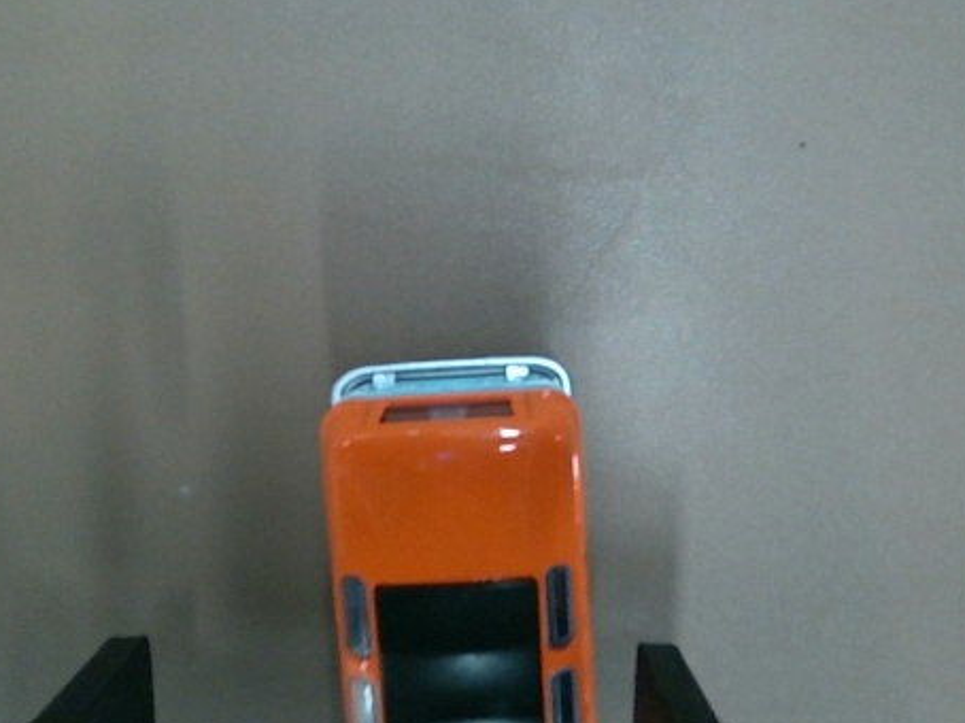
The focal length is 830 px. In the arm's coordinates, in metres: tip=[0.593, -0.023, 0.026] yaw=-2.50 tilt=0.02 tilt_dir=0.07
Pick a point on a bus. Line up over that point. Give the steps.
Bus: at (455, 617)
Where the gripper would land: (401, 664)
Offset right in the image: about 0.012 m
Offset up in the image: about 0.017 m
Image right, in the arm's axes = (cos(yaw), sin(yaw)) = (cos(-2.50), sin(-2.50)) = (-0.801, -0.598)
Image up, in the arm's axes = (-sin(yaw), cos(yaw)) = (0.598, -0.801)
Move = offset right * image right + offset up * image up = 0.012 * (-0.801, -0.598) + 0.017 * (0.598, -0.801) = (0.001, -0.021) m
Target = tip + move = (0.593, -0.023) + (0.001, -0.021) = (0.594, -0.044) m
Length of the move = sqrt(0.001^2 + (-0.021)^2) = 0.021 m
Lined up to begin with (within 0.02 m)? 0.021 >= 0.02, so no
